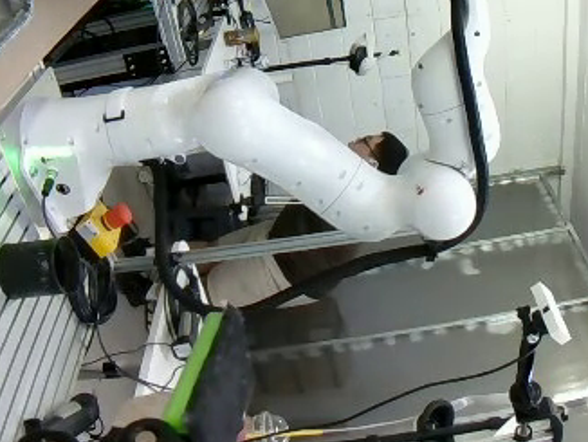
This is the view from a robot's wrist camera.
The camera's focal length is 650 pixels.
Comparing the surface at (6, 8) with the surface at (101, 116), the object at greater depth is the surface at (101, 116).
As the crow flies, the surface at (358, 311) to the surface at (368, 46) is one hundred sixty-five centimetres.
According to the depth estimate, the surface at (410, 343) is three hundred forty-seven centimetres from the camera.
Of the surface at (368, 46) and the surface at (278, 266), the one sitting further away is the surface at (368, 46).
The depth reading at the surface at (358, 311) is three hundred sixty-nine centimetres.
